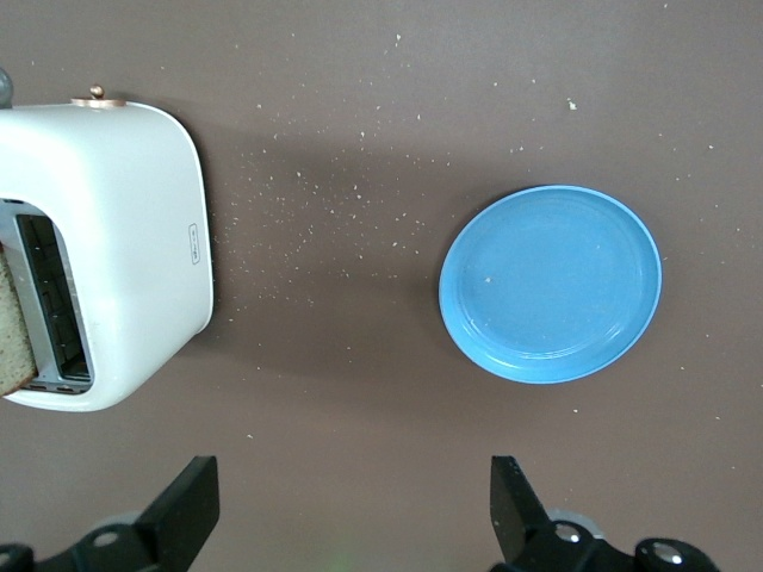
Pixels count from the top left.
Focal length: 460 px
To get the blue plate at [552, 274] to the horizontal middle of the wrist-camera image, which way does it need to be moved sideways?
left
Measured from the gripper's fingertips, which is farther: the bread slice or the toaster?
the bread slice
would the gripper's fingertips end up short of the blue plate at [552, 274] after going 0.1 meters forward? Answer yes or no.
yes
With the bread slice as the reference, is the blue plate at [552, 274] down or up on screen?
up
